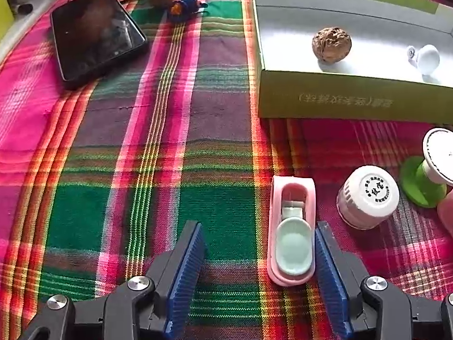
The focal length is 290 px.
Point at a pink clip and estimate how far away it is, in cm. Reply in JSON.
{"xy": [293, 195], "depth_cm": 12.5}
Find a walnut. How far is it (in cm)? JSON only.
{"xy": [332, 43], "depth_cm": 18.0}
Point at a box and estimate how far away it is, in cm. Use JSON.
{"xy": [365, 93], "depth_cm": 14.9}
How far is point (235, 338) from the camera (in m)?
0.100
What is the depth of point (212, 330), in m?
0.102
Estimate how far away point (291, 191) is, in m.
0.125
